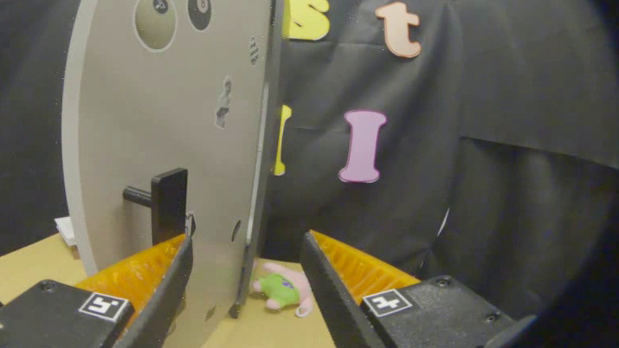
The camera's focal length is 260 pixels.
How much distance separates the camera from point <309, 138>?
(A) 96 centimetres
(B) 382 centimetres
(C) 192 centimetres

(A) 96 centimetres

Measure the straight-line distance from point <62, 100> to point <39, 80>.
(A) 81 centimetres
(B) 18 centimetres
(C) 38 centimetres

(B) 18 centimetres

Answer this for the image: point <297, 66> closer to the camera than point <259, 305>?
(A) Yes
(B) No

(B) No

What's the distance to point <39, 80> from the camera position?
(A) 202 centimetres
(B) 31 centimetres
(C) 109 centimetres
(D) 59 centimetres

(D) 59 centimetres

What distance is there between point <422, 267> and point <309, 138>?
(A) 43 centimetres
(B) 352 centimetres
(C) 87 centimetres
(D) 175 centimetres

(C) 87 centimetres

What is the distance between the camera and point <62, 100>?
(A) 156 centimetres
(B) 75 centimetres

(B) 75 centimetres

how far point <51, 18> from point <259, 305>
(A) 165 centimetres
(B) 82 centimetres

(A) 165 centimetres

Are the camera and point <422, 267> separated by more than 200 centimetres?
(A) No
(B) Yes

(A) No

